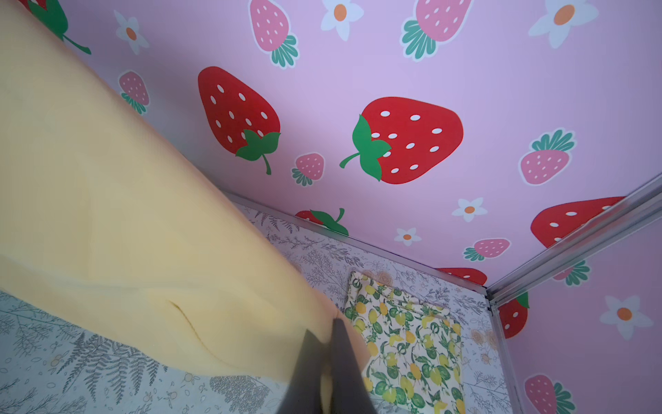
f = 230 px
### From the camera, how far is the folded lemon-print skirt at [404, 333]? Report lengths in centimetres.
46.0 cm

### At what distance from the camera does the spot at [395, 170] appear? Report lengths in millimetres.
470 mm

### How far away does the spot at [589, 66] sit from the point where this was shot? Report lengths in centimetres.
30.3 cm

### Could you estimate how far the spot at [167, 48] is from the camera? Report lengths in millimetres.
428 mm

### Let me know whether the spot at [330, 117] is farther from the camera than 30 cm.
yes

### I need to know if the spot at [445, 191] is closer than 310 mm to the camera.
no

